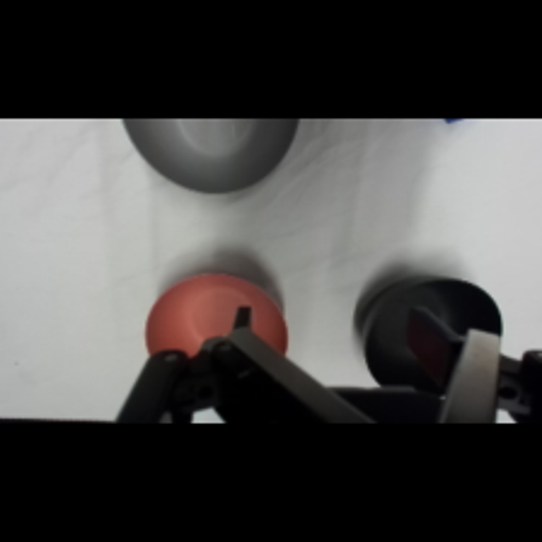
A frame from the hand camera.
Operator: Is the pink bowl in excess of 20 cm from the lens? Yes or no?
Robot: Yes
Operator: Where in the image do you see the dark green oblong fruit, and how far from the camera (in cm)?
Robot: Dark green oblong fruit not found
Operator: Which is farther away in this picture, the surface at 73,385 or the surface at 214,173?
Robot: surface at 73,385
